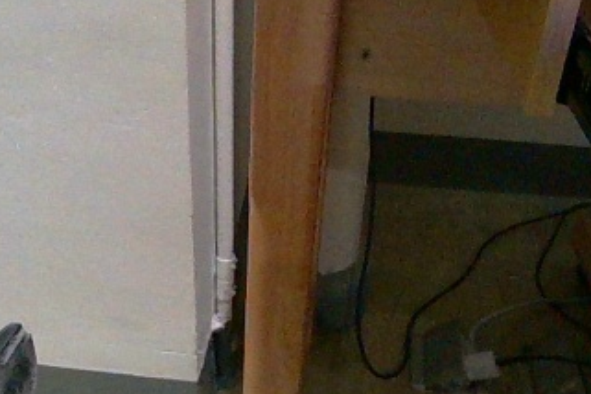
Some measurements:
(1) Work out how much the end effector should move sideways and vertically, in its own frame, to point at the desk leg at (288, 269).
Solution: 9 mm right; 178 mm down.
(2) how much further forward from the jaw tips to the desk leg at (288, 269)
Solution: 274 mm.
